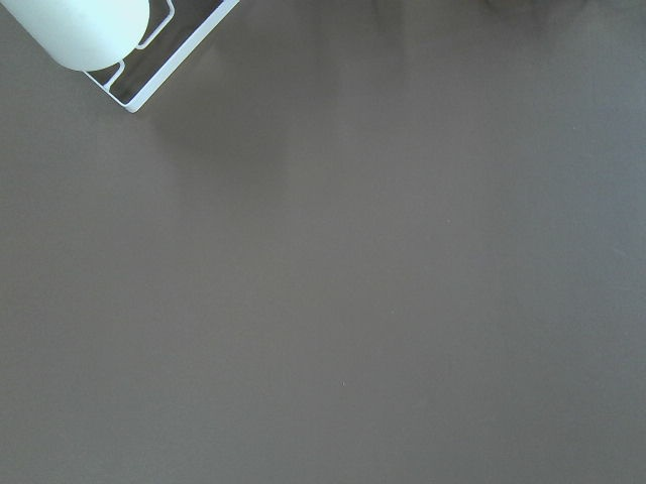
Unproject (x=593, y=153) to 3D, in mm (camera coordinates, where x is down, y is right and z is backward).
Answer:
(-71, 210, -364)

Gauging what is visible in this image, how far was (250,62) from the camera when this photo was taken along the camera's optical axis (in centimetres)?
38.4

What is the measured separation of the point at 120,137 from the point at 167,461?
258 mm

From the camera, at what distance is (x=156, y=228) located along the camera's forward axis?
374 mm

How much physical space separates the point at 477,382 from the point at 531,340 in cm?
5.1

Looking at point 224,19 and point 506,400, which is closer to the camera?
point 506,400

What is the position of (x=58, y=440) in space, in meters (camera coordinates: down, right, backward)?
(0.151, -0.205, -0.361)

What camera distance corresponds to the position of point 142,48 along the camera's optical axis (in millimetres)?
386

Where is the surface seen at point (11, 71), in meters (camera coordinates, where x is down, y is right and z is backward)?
(-0.147, -0.263, -0.393)

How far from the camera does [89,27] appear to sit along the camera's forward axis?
0.281m

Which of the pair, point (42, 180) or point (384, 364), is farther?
point (42, 180)

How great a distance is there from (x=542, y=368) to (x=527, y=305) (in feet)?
0.158

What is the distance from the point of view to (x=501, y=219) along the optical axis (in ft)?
1.190

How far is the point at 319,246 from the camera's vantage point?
0.367 metres

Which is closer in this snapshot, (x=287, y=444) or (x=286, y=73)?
(x=287, y=444)

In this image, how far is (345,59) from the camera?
1.250 ft

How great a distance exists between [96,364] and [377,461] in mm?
227

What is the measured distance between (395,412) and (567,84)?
0.290 meters

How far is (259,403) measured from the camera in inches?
14.04

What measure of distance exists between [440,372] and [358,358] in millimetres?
62

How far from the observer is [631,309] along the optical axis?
0.352 m
